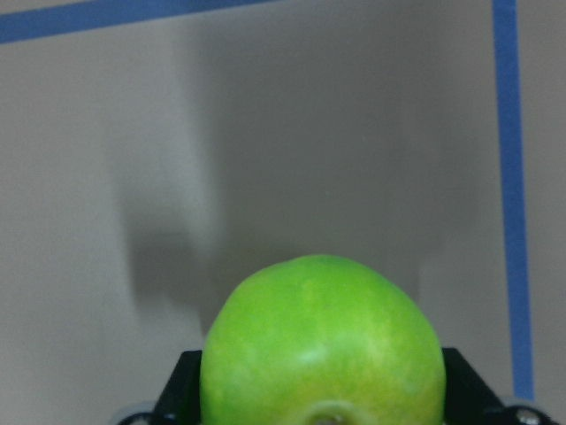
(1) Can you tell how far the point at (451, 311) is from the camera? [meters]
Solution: About 0.175 m from the camera.
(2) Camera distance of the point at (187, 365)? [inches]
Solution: Maybe 5.4 in.
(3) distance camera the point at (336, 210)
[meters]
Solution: I'd estimate 0.167 m.
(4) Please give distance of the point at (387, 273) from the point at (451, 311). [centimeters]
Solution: Roughly 3.3 cm in a straight line.
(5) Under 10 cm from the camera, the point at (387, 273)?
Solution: No
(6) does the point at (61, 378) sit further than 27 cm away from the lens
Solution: No
